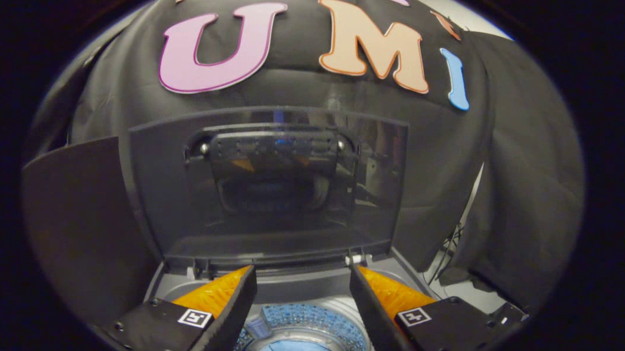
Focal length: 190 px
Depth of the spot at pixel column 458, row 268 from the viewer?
72.8 centimeters

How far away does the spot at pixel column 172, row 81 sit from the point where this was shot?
28.8 centimeters

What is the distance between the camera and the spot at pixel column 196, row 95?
32.1 centimeters

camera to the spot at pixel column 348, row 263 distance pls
23.7 centimeters

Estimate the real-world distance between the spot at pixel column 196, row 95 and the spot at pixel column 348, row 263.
45.7 centimeters

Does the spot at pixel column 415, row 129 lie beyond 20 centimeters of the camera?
Yep

